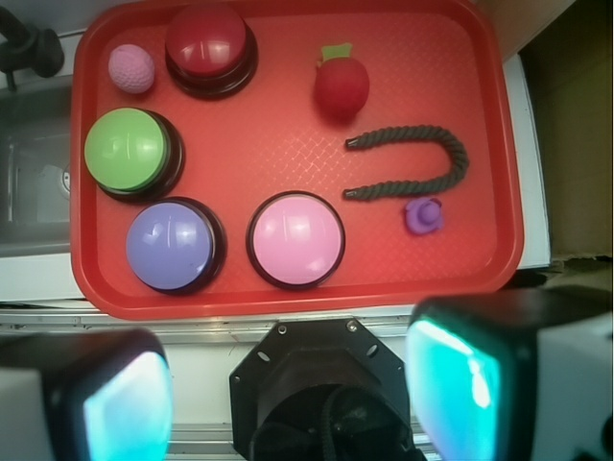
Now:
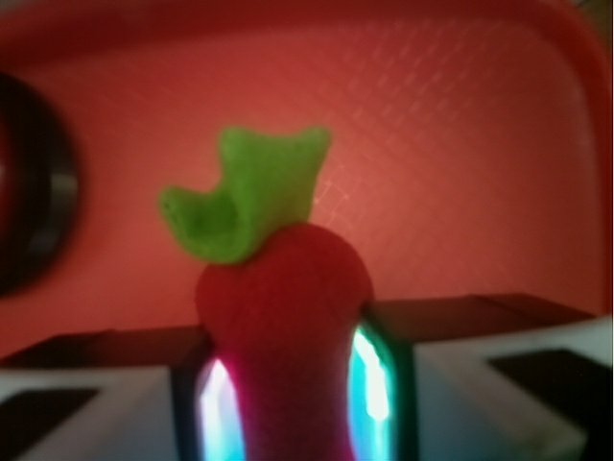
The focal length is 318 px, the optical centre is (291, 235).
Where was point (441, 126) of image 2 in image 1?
[413, 51]
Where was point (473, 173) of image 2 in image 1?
[426, 70]
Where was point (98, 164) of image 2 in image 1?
[276, 54]
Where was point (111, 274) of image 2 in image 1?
[277, 94]
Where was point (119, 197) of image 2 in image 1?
[283, 66]
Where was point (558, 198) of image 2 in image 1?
[467, 84]
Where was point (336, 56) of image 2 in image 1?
[372, 22]
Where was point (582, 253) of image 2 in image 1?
[480, 108]
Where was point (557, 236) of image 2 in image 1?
[467, 100]
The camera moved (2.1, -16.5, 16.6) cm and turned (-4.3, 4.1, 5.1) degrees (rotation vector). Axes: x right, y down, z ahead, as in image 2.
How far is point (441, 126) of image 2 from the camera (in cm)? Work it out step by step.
Match in image 1: (413, 51)
Lens distortion: too large to triangulate
Estimated depth ≈ 12.2 cm
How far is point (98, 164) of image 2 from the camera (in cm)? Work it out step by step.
Match in image 1: (276, 54)
Lens distortion: too large to triangulate
Estimated depth ≈ 11.5 cm
